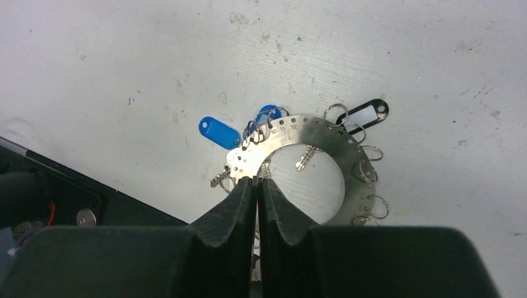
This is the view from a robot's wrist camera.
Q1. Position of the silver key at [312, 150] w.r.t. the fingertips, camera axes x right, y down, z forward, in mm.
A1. [52, -16, 114]

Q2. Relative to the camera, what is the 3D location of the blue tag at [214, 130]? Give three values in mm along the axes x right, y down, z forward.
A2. [-49, -19, 284]

